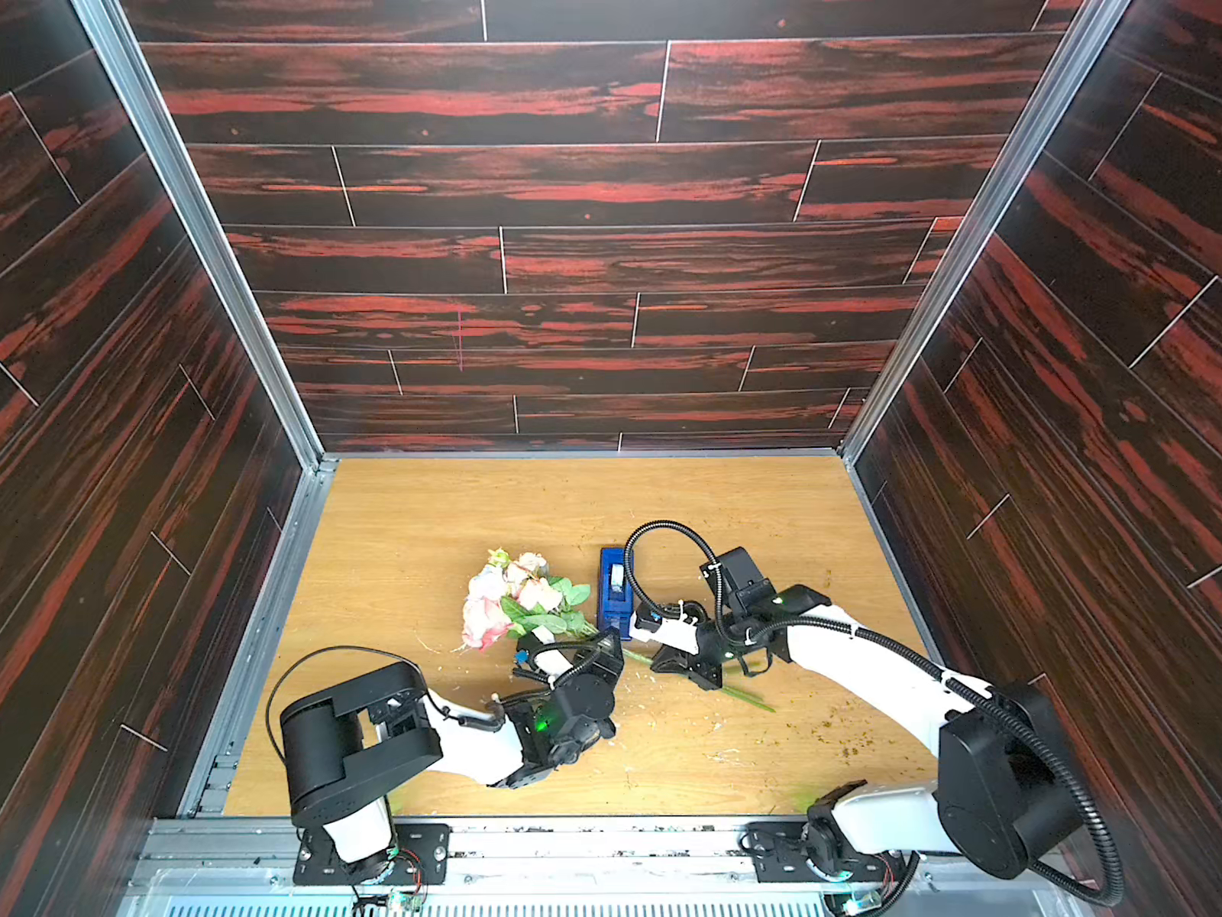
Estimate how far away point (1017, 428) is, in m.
0.798
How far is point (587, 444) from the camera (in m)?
1.231
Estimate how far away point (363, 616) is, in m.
0.986
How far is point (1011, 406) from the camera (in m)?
0.810
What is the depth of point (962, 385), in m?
0.910
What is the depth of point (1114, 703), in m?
0.667
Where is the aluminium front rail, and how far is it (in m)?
(632, 870), 0.744 m
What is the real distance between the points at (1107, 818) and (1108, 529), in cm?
35.3
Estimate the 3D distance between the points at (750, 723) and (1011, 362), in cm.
65.5
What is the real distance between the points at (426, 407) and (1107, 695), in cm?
113.3
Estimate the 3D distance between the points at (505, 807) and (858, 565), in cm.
76.0
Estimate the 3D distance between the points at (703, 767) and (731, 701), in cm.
11.4
